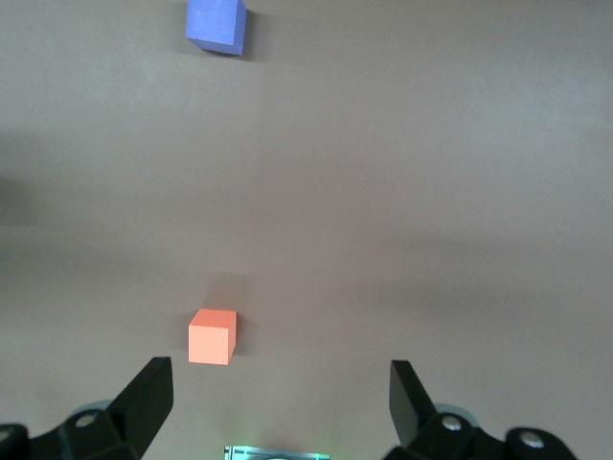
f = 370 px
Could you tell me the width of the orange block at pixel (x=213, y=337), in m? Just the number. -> 0.071
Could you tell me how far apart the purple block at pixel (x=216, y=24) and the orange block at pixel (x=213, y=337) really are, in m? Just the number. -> 0.429
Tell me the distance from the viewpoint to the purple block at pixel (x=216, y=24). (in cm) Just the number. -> 45.0
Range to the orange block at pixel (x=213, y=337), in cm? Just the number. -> 55.8
